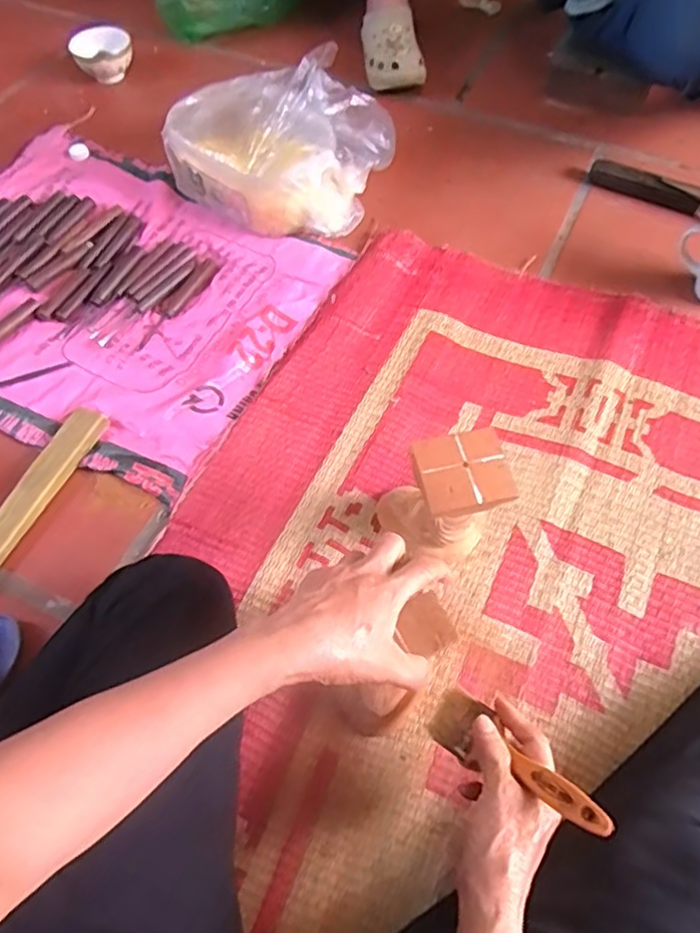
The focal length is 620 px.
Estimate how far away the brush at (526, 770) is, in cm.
47.0
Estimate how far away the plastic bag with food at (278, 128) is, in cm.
91.1
